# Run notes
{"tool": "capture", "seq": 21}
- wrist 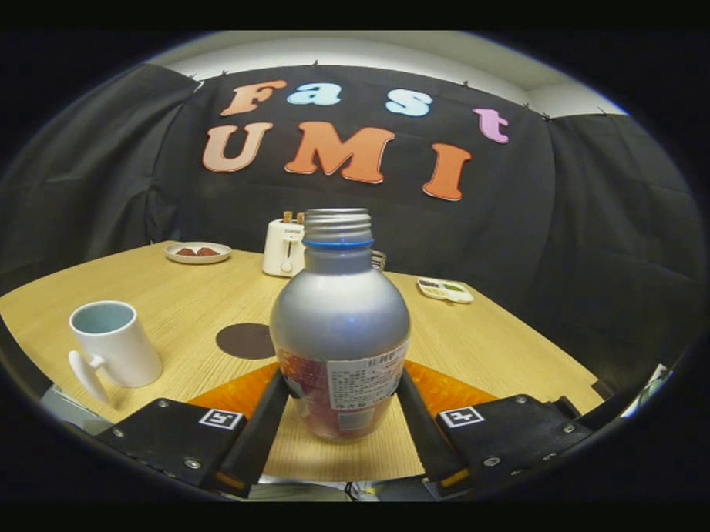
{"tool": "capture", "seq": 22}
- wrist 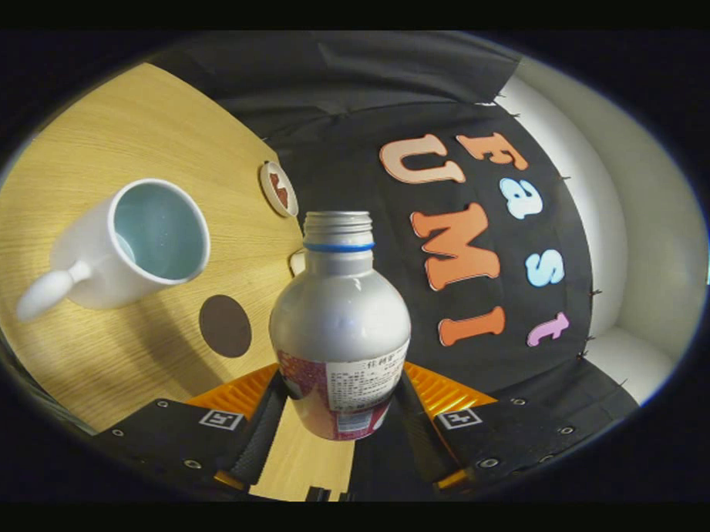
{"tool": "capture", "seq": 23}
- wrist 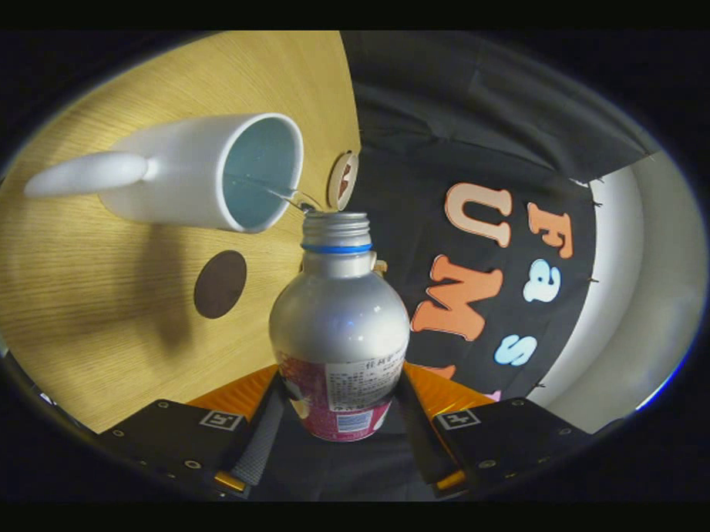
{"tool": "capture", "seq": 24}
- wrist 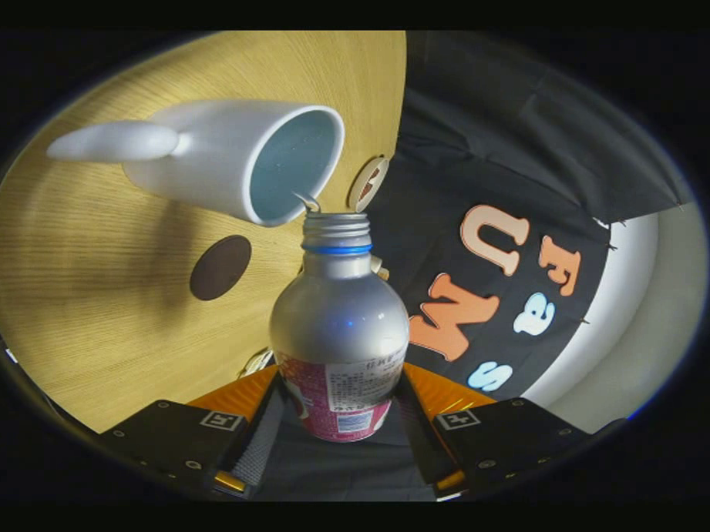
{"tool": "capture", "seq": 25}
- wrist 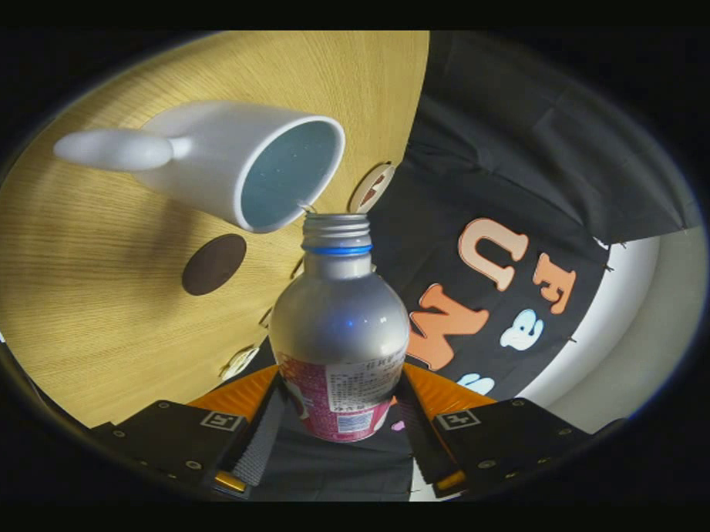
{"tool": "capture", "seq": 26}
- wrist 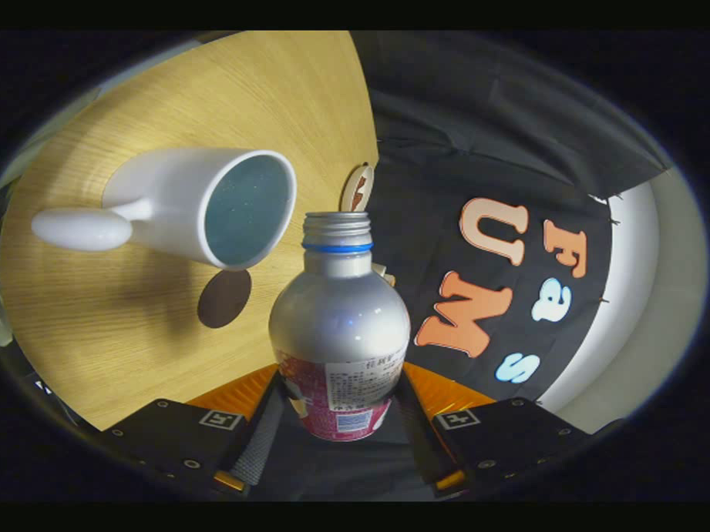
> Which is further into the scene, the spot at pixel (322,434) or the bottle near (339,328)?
The spot at pixel (322,434).
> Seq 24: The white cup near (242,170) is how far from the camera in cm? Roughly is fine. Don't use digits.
Eight centimetres.
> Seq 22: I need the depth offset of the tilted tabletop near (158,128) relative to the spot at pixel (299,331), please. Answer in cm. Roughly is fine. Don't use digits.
Eleven centimetres.
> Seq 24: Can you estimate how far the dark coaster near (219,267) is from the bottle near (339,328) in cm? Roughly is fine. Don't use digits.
Twenty-six centimetres.
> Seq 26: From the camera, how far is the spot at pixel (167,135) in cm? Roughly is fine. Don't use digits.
Thirteen centimetres.
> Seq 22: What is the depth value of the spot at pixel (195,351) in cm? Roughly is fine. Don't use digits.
Twenty-two centimetres.
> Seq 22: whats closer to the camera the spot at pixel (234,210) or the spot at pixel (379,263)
The spot at pixel (234,210).
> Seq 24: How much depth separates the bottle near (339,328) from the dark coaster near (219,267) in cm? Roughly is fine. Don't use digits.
Nineteen centimetres.
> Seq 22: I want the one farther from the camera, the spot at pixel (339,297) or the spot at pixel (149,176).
The spot at pixel (149,176).
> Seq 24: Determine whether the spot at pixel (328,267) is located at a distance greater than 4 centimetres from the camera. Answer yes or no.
Yes.
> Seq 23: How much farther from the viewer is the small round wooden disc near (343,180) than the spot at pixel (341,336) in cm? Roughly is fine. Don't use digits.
Fifty-eight centimetres.
